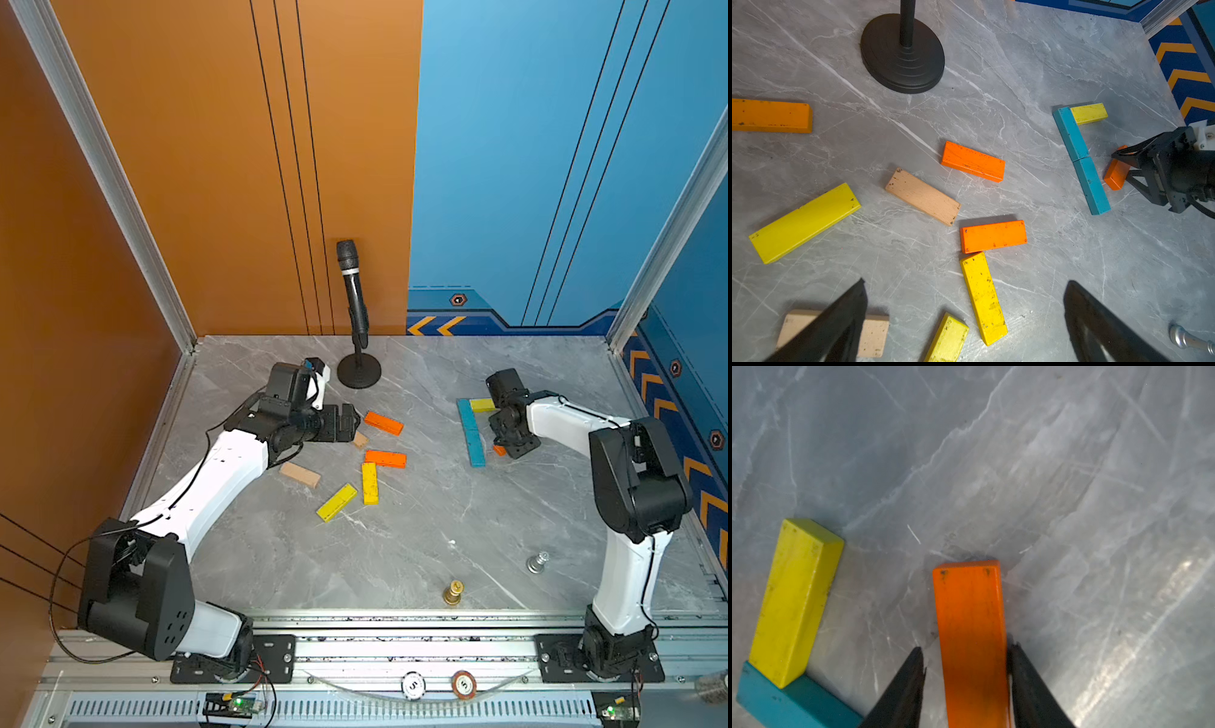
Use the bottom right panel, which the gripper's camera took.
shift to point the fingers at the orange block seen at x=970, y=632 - 1 millimetre right, then 18 millimetres up
